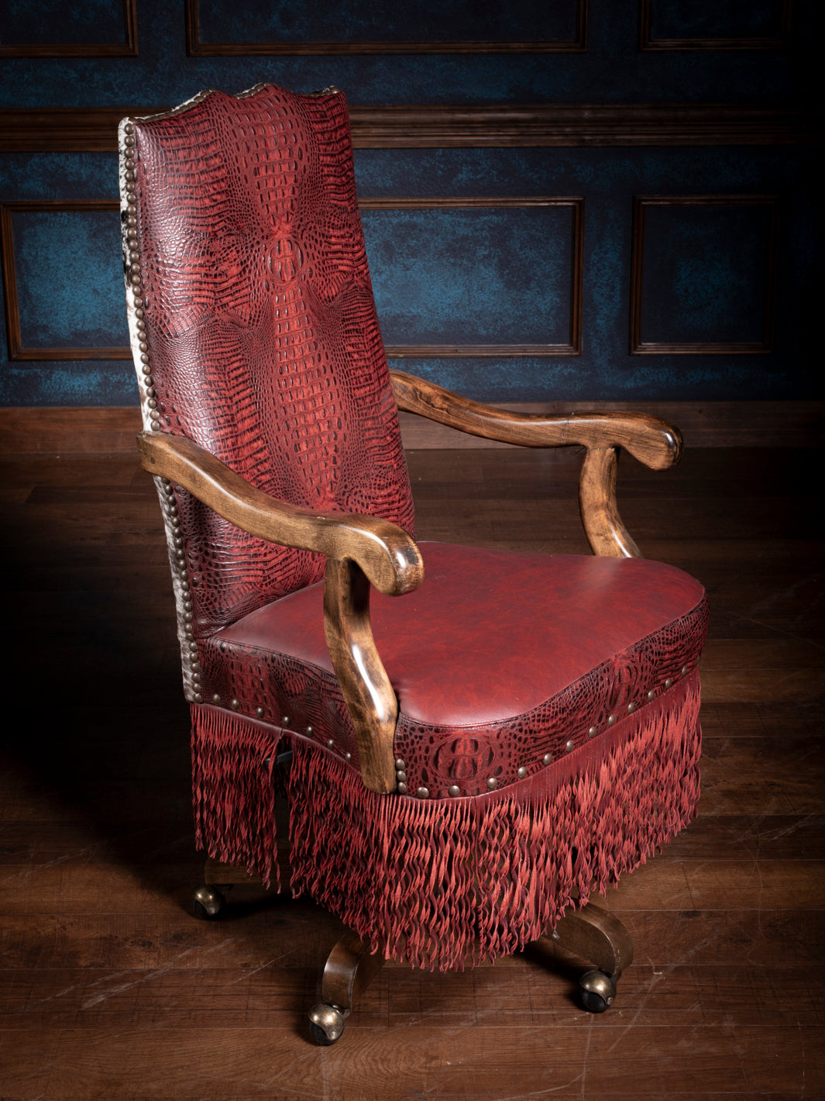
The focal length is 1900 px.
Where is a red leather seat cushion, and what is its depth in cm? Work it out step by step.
Pixel: (482, 657)
Edges: (209, 684), (702, 631)
Span in the image = √((702 − 209)² + (684 − 631)²) = 496 px
True span ≈ 64.2 cm
Depth = focal length × true span ÷ span in the image = 1900 × 64.2 ÷ 496 = 245.9 cm
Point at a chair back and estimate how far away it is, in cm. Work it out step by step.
Pixel: (257, 327)
Edges: (235, 98), (284, 591)
Span in the image = √((284 − 235)² + (591 − 98)²) = 495 px
True span ≈ 69.3 cm
Depth = focal length × true span ÷ span in the image = 1900 × 69.3 ÷ 495 = 266.0 cm
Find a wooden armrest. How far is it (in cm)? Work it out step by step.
Pixel: (342, 581)
Edges: (180, 436), (395, 783)
Span in the image = √((395 − 180)² + (783 − 436)²) = 408 px
True span ≈ 49.8 cm
Depth = focal length × true span ÷ span in the image = 1900 × 49.8 ÷ 408 = 231.9 cm
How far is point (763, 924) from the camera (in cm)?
273.5
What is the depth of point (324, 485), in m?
2.746
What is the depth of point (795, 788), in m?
3.102
